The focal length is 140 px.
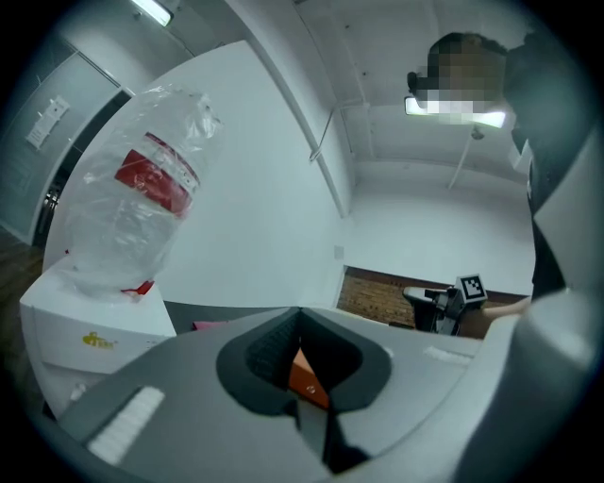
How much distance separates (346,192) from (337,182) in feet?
1.417

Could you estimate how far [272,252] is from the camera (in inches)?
34.00

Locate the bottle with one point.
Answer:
[142,199]

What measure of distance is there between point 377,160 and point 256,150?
1.930m

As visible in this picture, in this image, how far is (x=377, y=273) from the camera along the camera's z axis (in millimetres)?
1732

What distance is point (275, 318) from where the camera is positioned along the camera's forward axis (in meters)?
0.093

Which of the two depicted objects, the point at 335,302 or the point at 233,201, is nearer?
the point at 233,201

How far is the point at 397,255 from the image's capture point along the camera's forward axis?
1.585 m

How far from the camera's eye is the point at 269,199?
77.6 cm

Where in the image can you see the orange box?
(304, 376)

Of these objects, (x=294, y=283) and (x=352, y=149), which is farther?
(x=352, y=149)

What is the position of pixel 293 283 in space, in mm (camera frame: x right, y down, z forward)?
(-36, 355, 1121)

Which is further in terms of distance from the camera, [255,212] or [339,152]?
[339,152]

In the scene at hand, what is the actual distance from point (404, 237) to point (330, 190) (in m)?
1.154

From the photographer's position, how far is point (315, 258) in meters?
1.393

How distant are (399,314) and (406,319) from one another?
0.343 ft

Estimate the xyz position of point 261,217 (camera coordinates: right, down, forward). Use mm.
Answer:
(-197, -120, 751)

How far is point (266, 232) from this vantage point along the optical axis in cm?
79.8

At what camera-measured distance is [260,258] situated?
2.585 feet
